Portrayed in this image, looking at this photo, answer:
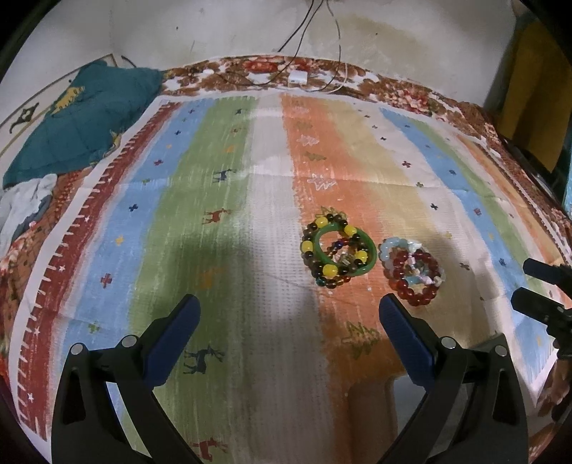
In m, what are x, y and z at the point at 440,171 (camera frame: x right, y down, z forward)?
(0.336, -0.143, 0.391)

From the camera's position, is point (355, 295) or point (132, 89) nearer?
point (355, 295)

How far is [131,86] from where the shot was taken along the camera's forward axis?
437 millimetres

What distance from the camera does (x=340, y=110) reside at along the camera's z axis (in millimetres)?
516

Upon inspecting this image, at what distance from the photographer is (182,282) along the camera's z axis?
197mm

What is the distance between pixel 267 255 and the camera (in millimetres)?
228

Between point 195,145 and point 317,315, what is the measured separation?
35.3 centimetres

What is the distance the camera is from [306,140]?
0.391 m

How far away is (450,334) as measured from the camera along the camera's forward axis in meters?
0.182

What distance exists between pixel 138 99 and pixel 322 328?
732 mm

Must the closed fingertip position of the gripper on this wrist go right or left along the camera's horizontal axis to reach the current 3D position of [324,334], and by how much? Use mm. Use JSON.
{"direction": "right", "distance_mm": 31}

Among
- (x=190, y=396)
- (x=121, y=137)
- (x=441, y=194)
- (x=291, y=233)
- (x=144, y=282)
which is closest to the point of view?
(x=190, y=396)

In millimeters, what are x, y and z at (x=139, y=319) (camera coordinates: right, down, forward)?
(-146, 81, 165)

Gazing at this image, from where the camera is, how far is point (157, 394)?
0.405 feet

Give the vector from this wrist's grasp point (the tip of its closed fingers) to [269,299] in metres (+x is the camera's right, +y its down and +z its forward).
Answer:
(-0.018, 0.024, 0.067)

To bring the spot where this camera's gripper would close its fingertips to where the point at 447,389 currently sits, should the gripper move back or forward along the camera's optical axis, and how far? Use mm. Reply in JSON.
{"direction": "back", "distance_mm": 90}

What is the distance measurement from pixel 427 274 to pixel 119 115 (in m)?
0.710

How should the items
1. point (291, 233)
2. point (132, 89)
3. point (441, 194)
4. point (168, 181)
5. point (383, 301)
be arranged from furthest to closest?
point (132, 89) > point (441, 194) > point (168, 181) > point (291, 233) > point (383, 301)

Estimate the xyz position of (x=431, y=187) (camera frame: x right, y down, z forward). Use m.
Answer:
(0.267, -0.091, 0.345)

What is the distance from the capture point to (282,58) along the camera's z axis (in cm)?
71.0

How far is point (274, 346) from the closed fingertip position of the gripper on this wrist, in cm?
7.2

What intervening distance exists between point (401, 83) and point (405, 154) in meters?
0.685

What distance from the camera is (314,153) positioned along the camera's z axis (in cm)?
36.2

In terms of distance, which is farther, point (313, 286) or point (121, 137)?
point (121, 137)

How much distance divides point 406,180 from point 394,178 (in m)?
0.025

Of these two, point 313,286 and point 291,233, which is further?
point 291,233

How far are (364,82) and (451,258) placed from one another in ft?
2.609
